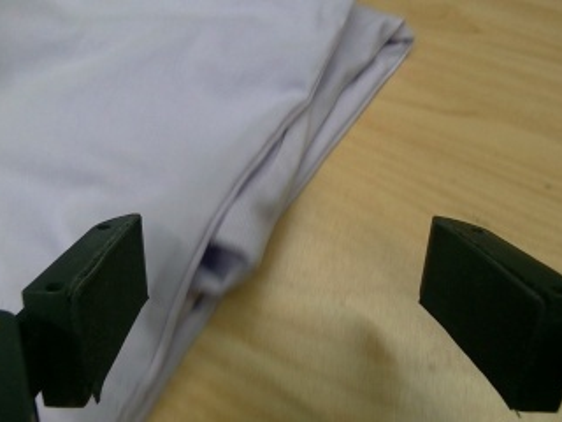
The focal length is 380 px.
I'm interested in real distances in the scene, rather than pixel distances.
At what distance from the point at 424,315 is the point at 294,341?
0.142ft

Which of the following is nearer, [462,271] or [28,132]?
[462,271]

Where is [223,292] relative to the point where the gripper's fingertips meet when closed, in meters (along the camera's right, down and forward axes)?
(-0.019, 0.021, 0.014)

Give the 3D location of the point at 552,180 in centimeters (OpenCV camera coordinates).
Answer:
(10.6, -1.2, 15.8)

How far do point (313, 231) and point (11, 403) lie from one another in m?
0.110

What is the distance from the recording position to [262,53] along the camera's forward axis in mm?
161

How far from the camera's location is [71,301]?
0.059m

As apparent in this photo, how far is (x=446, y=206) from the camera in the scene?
15.0 centimetres

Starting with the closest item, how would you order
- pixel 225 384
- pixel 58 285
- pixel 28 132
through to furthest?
pixel 58 285 < pixel 225 384 < pixel 28 132

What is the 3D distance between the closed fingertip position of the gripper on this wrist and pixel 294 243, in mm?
28

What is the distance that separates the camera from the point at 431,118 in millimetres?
175

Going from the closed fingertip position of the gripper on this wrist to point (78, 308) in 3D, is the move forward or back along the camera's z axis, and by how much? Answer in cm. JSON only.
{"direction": "back", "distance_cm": 5.3}

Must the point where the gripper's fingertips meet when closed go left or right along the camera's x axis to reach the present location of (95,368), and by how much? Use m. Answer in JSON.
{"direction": "left", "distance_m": 0.033}

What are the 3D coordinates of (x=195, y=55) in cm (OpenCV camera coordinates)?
(-3.7, -6.7, 16.1)

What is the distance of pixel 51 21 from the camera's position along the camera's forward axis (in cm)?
17.0

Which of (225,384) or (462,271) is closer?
(462,271)

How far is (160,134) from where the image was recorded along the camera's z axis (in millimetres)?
144

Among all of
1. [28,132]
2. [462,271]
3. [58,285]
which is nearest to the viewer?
[58,285]

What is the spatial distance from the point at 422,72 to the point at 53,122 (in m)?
0.170

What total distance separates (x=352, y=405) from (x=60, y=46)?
0.608ft

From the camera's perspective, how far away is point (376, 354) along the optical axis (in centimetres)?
12.0

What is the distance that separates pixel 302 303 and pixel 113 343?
0.226ft

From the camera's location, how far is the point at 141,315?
4.15 inches

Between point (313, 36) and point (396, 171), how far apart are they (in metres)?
0.067

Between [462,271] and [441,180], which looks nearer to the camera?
[462,271]

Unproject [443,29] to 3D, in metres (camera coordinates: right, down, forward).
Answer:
(0.087, -0.098, 0.211)

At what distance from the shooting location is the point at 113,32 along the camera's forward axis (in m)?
0.167
